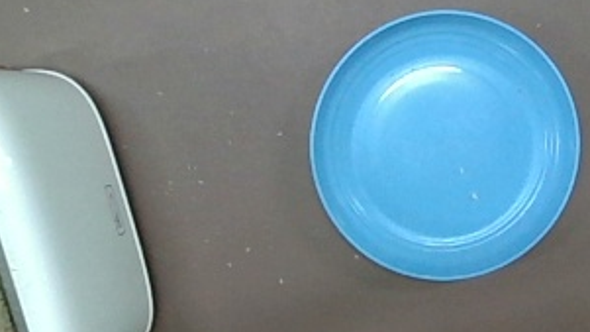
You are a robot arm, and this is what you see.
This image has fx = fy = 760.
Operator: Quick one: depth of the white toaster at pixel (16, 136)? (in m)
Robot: 0.447 meters.
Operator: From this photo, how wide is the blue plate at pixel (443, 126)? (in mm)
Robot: 198 millimeters.
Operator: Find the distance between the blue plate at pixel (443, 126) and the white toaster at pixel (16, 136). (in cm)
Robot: 29.6 centimeters.
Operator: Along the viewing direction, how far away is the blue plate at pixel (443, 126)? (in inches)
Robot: 22.7 inches.
